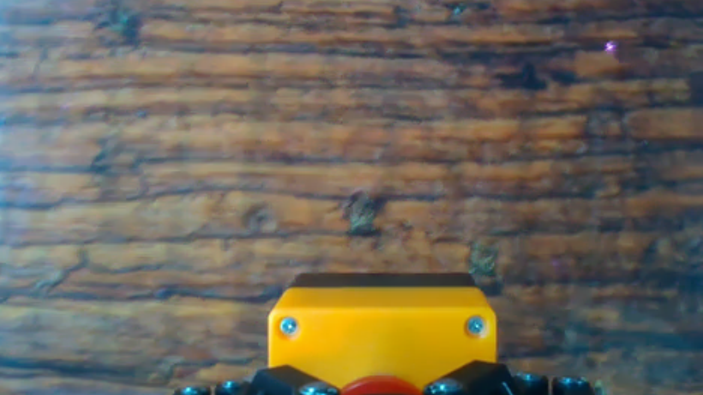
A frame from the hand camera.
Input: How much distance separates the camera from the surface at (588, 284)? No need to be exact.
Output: Approx. 39 centimetres
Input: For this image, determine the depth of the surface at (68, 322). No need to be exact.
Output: Approx. 41 centimetres
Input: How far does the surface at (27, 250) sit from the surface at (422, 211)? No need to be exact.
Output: Approx. 23 centimetres
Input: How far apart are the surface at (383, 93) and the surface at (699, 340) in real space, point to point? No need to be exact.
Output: Approx. 24 centimetres
